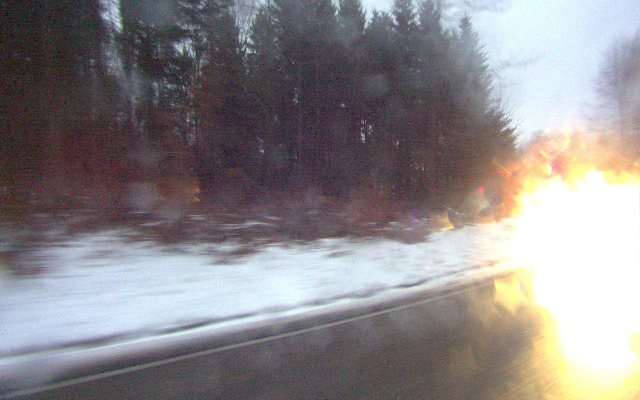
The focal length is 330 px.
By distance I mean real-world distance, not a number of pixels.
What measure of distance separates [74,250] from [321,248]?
21.8 feet

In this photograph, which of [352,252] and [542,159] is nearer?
[352,252]

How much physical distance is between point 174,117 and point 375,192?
7.97 metres

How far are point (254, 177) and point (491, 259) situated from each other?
52.7ft

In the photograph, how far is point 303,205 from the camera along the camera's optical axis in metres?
12.9

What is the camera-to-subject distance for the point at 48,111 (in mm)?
14427

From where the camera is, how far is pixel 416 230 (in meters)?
11.3

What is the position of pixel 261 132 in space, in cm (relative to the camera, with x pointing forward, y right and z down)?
(2214, -409, -451)

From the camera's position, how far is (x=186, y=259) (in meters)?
8.01

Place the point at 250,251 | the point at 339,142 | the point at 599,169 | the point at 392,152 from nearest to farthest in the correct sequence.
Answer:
the point at 250,251
the point at 392,152
the point at 339,142
the point at 599,169

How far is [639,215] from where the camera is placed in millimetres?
22161

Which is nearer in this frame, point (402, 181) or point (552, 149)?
point (552, 149)

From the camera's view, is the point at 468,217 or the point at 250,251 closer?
the point at 250,251

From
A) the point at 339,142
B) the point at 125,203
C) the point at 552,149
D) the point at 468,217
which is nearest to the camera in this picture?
the point at 552,149

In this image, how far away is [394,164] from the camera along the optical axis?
22.2m

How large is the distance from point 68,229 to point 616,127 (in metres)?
63.1

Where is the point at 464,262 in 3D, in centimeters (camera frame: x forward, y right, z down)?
(992, 430, 174)

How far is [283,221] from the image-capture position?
1253cm

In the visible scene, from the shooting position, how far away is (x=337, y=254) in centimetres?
935

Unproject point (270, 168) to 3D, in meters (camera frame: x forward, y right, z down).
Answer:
(29.09, -4.59, -2.88)

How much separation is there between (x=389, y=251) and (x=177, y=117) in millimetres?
9249

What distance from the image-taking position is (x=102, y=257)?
7.52 meters

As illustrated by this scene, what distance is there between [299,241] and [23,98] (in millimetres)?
16080
